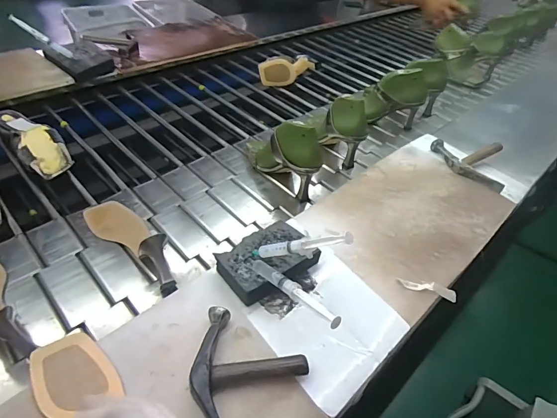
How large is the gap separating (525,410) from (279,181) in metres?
0.982

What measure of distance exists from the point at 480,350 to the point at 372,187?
2.862 feet

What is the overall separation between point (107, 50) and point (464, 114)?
39.57 inches

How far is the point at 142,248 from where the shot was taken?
568mm

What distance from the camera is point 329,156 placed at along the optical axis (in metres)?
0.907

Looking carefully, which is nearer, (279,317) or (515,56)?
(279,317)

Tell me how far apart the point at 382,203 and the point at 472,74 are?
0.923m

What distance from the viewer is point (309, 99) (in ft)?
3.949

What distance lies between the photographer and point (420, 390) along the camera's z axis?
3.765 ft

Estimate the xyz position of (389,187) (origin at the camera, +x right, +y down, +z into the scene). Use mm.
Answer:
(217, -42, 734)

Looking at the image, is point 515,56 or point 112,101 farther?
point 515,56

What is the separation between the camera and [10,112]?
77.4 cm

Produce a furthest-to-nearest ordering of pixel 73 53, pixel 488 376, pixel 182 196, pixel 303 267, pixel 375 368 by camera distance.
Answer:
pixel 488 376, pixel 73 53, pixel 182 196, pixel 303 267, pixel 375 368

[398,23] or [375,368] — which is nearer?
[375,368]

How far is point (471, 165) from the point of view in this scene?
78.0cm

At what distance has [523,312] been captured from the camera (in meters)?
1.504

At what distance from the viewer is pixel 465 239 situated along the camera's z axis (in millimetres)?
643

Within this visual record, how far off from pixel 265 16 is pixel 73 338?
1.682 meters

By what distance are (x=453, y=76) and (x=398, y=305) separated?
109.4cm

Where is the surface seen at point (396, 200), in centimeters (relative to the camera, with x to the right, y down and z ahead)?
(22.2, -1.6, 70.8)

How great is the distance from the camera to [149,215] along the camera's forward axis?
0.687 m

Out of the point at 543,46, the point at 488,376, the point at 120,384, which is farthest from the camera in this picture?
the point at 543,46

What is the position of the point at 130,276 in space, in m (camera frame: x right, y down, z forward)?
(-0.232, 0.106, 0.587)
